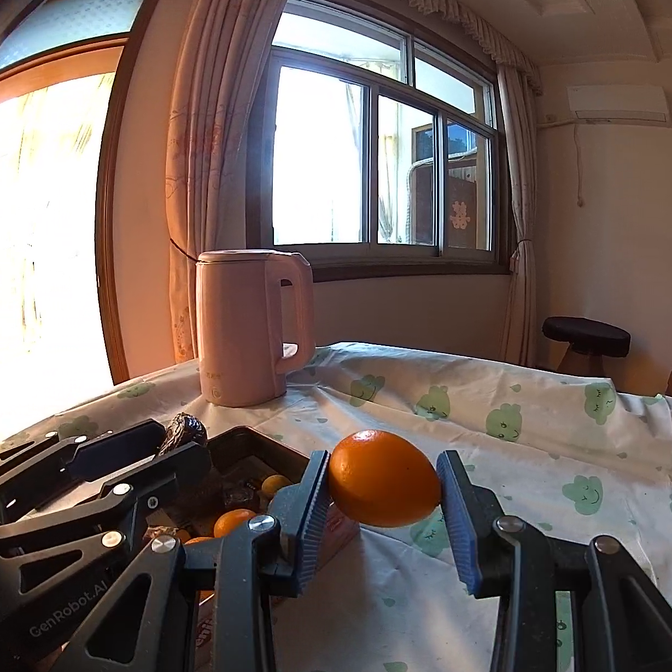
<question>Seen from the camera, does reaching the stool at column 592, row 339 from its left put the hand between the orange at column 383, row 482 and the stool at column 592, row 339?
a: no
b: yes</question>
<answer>b: yes</answer>
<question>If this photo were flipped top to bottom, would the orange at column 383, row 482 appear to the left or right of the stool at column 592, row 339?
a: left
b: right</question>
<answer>a: left</answer>
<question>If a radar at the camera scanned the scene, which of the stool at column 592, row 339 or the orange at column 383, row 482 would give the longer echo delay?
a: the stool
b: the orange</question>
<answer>a: the stool</answer>
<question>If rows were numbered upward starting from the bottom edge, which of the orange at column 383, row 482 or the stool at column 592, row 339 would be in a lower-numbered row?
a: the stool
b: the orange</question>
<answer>b: the orange</answer>
